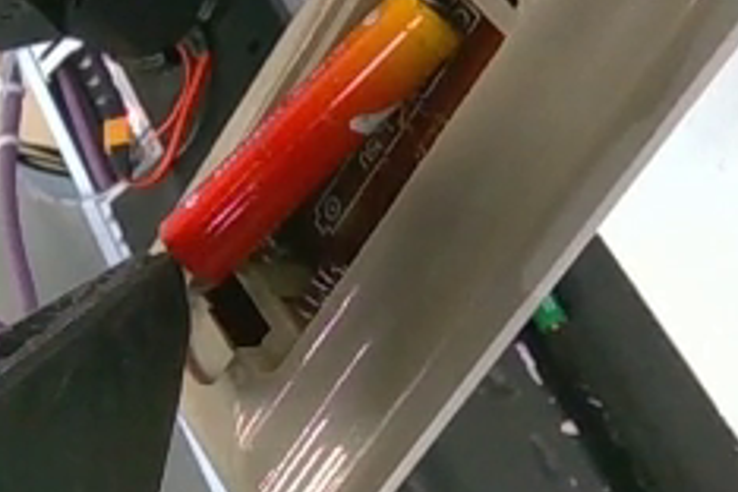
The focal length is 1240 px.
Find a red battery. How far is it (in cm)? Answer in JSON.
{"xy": [405, 39], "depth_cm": 14.3}
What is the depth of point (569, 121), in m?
0.130
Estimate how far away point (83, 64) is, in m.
0.516
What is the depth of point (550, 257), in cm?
13.6
